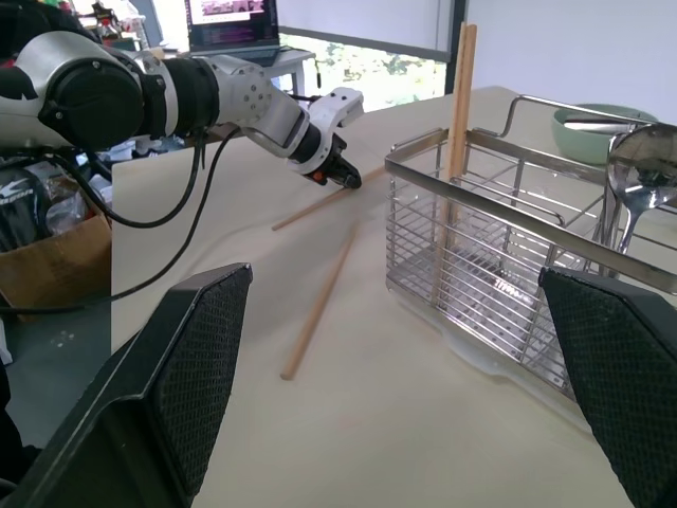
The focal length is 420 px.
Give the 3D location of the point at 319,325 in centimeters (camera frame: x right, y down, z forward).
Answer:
(-1.2, 6.4, 37.3)

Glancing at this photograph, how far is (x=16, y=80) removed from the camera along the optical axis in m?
0.272

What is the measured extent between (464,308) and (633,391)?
0.279m

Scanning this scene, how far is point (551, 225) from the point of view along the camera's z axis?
227mm

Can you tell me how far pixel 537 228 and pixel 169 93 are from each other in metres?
0.294

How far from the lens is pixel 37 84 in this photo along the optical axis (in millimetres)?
274

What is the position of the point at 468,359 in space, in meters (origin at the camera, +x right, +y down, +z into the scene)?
(0.105, 0.082, 0.326)

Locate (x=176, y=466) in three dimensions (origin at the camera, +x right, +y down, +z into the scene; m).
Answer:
(-0.024, 0.032, 0.063)

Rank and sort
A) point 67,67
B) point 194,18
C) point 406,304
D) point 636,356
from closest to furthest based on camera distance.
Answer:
1. point 636,356
2. point 67,67
3. point 406,304
4. point 194,18

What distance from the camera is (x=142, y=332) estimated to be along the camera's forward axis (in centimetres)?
6.7

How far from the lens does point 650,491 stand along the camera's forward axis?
65mm

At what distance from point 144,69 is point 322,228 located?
0.244 metres

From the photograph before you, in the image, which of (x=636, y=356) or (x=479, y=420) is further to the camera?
(x=479, y=420)

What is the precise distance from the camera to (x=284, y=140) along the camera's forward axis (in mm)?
456

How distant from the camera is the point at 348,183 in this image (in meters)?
0.549

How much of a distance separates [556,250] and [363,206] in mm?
307

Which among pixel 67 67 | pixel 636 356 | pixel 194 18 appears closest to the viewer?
pixel 636 356

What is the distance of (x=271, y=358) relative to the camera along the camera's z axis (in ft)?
1.140

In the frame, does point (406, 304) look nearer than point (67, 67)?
No

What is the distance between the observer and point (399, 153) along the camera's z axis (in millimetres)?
325

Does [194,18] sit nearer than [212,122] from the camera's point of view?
No

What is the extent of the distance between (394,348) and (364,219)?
19.8 centimetres
